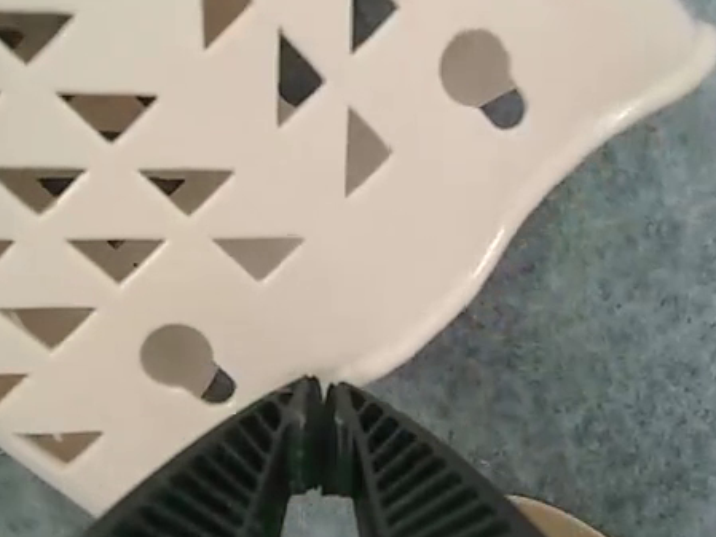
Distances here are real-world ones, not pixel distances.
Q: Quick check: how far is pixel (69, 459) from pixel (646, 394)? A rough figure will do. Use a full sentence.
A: From pixel (69, 459) to pixel (646, 394) it is 17 centimeters.
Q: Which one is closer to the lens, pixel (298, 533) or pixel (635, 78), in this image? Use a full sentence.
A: Of the two, pixel (298, 533) and pixel (635, 78), the one nearest the camera is pixel (635, 78).
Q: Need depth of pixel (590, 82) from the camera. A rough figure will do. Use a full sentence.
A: The distance from the camera to pixel (590, 82) is 13 centimeters.
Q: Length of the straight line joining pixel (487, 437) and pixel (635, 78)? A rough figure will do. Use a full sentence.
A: The distance separating pixel (487, 437) and pixel (635, 78) is roughly 12 centimeters.
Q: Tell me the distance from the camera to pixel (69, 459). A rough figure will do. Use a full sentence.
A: Pixel (69, 459) appears at a camera distance of 15 centimeters.
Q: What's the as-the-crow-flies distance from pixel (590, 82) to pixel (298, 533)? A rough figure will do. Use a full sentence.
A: A string stretched from pixel (590, 82) to pixel (298, 533) would measure 15 centimeters.
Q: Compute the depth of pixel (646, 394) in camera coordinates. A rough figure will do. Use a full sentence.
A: Pixel (646, 394) lies at roughly 22 centimeters from the camera.
